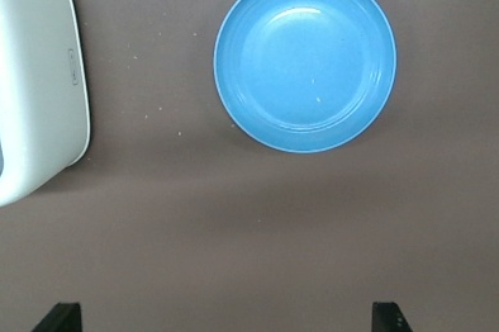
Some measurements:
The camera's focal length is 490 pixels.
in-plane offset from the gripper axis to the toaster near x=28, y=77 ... Left: 186 mm, up: 82 mm.
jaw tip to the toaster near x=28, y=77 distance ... 326 mm.
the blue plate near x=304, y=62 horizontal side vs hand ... Right.
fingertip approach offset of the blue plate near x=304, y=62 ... 394 mm.
